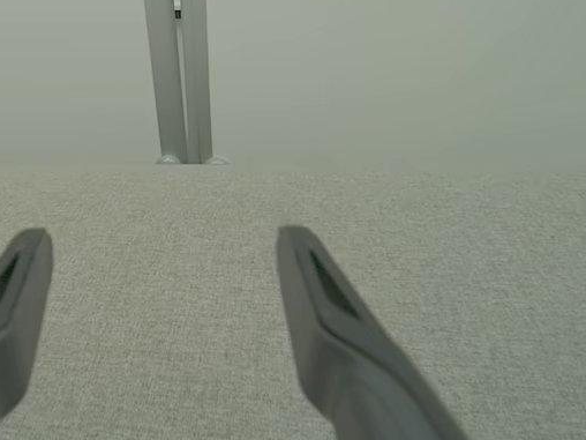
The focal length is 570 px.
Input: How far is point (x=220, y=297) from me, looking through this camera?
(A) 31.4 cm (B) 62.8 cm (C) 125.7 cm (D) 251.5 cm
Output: A
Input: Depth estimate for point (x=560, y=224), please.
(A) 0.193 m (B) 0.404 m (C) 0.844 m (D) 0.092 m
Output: B
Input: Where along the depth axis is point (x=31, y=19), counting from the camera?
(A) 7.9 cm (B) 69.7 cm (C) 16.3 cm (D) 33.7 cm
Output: B
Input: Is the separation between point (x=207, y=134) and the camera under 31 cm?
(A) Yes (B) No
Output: B
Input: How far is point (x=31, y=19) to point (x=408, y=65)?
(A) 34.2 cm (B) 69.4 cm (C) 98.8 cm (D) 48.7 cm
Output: D
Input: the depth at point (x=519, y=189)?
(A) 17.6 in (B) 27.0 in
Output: A
